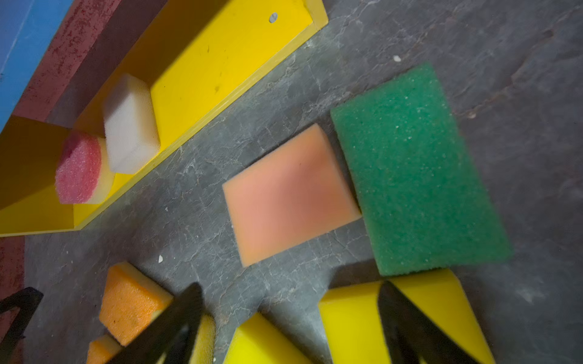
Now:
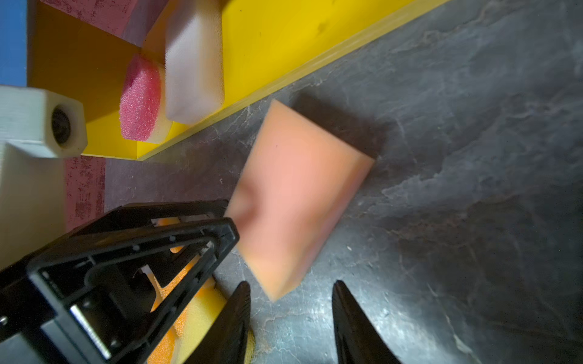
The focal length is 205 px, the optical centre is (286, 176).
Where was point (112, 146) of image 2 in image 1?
[44, 220]
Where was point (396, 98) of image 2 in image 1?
[263, 117]
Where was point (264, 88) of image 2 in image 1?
[188, 130]
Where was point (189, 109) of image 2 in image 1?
[131, 157]
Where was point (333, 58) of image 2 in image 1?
[227, 103]
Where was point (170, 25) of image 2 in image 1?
[107, 103]
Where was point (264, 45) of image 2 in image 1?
[184, 104]
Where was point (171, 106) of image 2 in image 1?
[114, 160]
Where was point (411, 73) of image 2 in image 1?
[266, 103]
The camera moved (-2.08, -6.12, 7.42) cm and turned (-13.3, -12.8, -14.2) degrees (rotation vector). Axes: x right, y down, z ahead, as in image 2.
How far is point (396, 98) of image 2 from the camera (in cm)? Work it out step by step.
Same point in image 1: (263, 117)
Lens distortion: small
With the camera's turn undone = (263, 117) rotated by (13.3, 12.8, 14.2) degrees = (332, 62)
Parallax in x = 332 − 396 = -64 px
Pixels from centre = 332 − 286 = 46 px
Depth = (focal length × move right − pixels from centre × move ahead) ÷ parallax = (205 × (-2.08) − 46 × 7.42) ÷ (-64) = (-426.4 − 341.32) ÷ (-64) = -767.72 ÷ (-64) = 12.0 cm
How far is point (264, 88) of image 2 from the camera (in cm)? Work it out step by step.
Same point in image 1: (188, 130)
Lens distortion: small
With the camera's turn undone = (188, 130) rotated by (13.3, 12.8, 14.2) degrees = (253, 64)
Parallax in y = 64 − 88 = -24 px
Pixels from centre = 64 − 176 = -112 px
Depth = (focal length × move down − pixels from centre × move ahead) ÷ parallax = (205 × (-6.12) − (-112) × 7.42) ÷ (-24) = (-1254.6 − (-831.04)) ÷ (-24) = -423.56 ÷ (-24) = 17.6 cm
